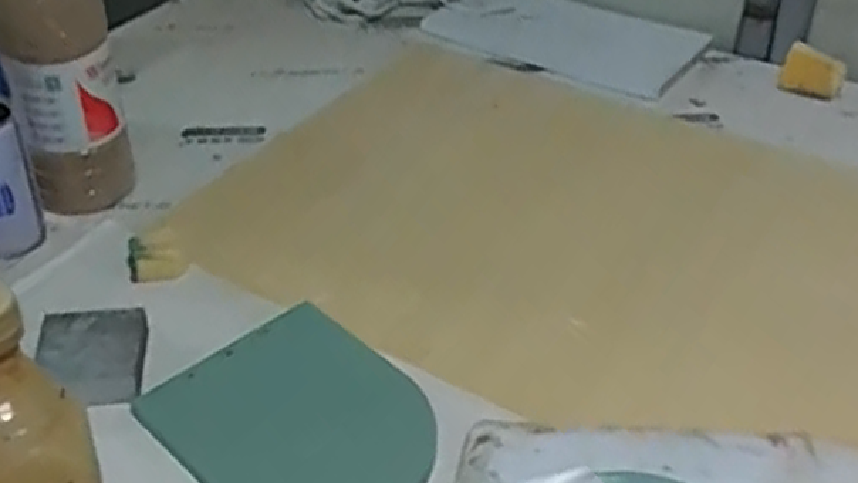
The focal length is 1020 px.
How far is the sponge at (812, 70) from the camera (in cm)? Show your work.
Opposite edges: (783, 62), (842, 85)
Physical size ≈ 6.5 cm
Size in pixels = √((842 - 783)² + (85 - 62)²) = 63 px
Distance = focal length × physical size / size in pixels = 1020 × 6.5 / 63 = 105.2 cm
